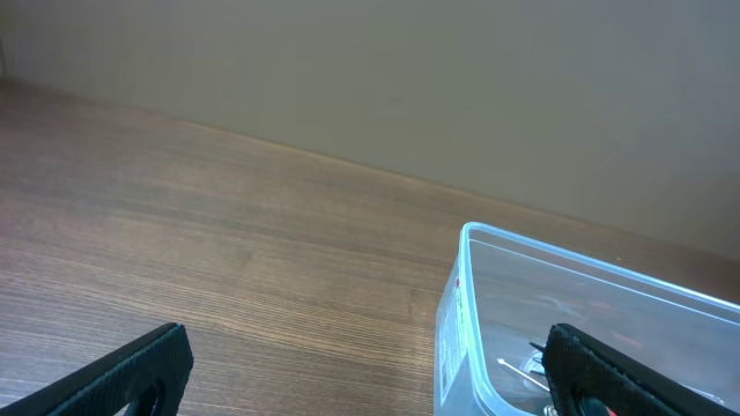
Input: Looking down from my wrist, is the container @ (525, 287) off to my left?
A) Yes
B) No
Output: B
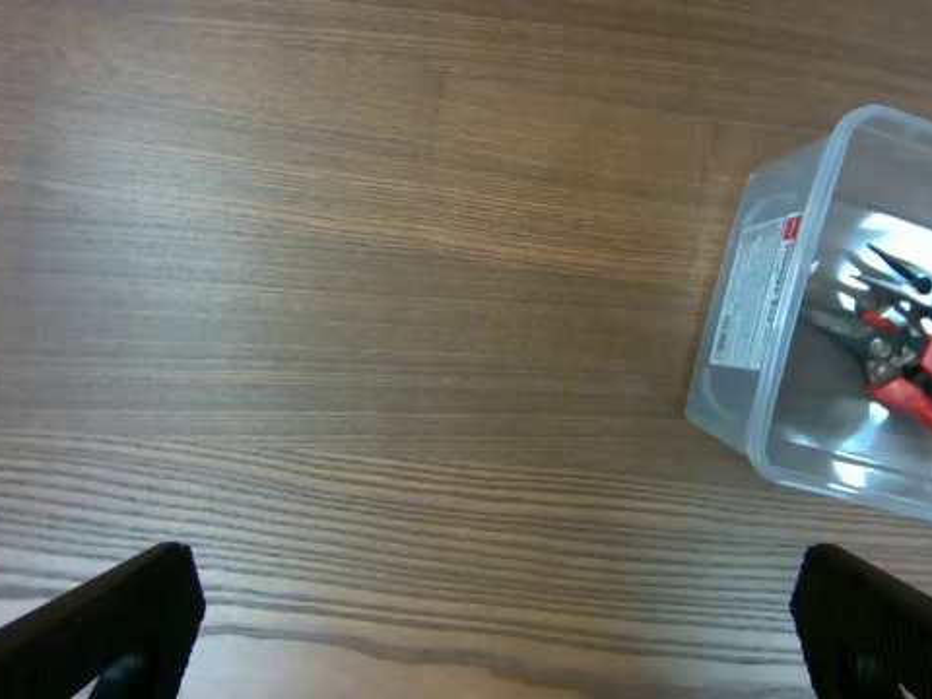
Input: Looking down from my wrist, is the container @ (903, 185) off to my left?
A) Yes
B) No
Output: B
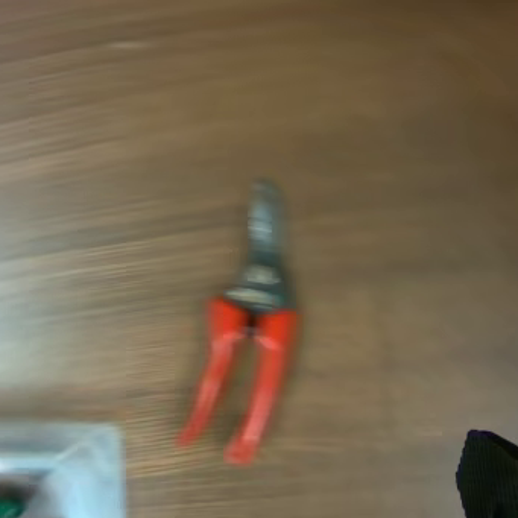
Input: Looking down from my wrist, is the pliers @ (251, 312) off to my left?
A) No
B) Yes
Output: A
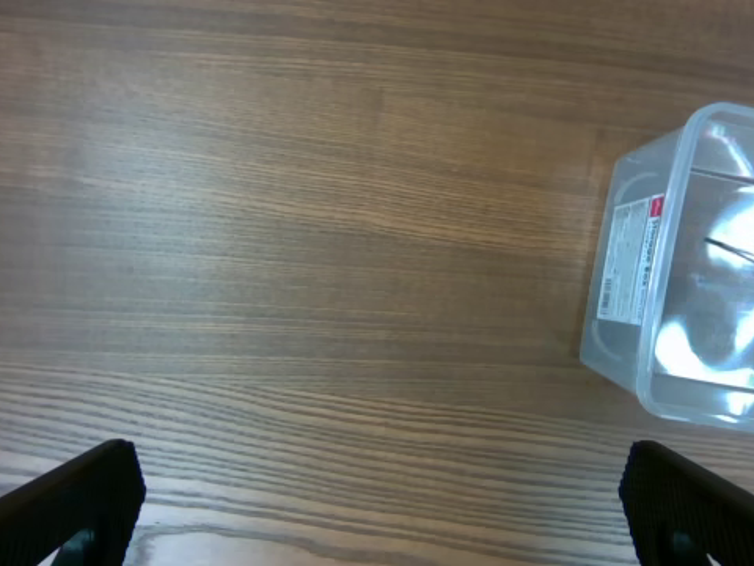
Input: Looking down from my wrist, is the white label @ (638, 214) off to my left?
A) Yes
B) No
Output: B
